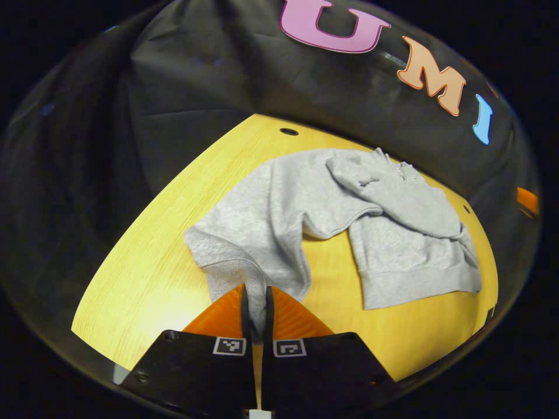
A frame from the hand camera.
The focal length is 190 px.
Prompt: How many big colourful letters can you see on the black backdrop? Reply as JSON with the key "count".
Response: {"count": 3}

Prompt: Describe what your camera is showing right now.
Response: A grey garment lies on a light wooden table, with my gripper holding part of it and colourful letters on a black covering behind.

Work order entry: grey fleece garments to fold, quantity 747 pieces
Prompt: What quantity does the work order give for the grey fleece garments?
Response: The work order gives a quantity of 747 pieces.

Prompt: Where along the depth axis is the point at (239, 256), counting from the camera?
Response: Approx. 141 millimetres.

